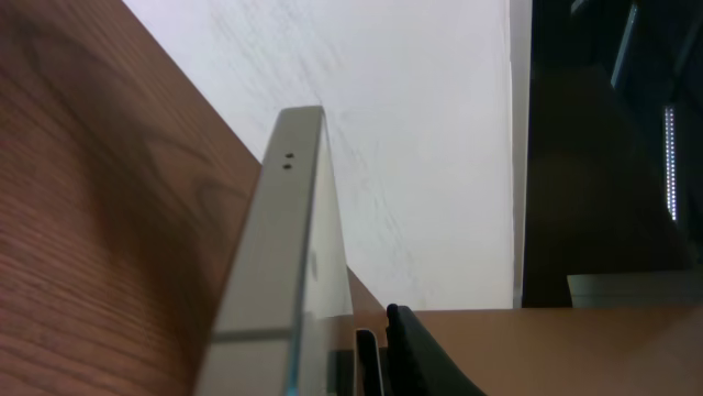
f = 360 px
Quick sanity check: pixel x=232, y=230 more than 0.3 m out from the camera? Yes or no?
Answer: yes
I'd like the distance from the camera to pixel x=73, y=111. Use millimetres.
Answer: It's about 296 mm away.
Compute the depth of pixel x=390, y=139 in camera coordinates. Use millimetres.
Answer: Depth: 485 mm.
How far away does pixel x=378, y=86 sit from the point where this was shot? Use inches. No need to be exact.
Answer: Somewhere near 16 in.
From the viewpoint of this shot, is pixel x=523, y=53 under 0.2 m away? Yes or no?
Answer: no
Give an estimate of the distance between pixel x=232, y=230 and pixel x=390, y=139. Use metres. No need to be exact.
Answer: Best guess: 0.24 m.
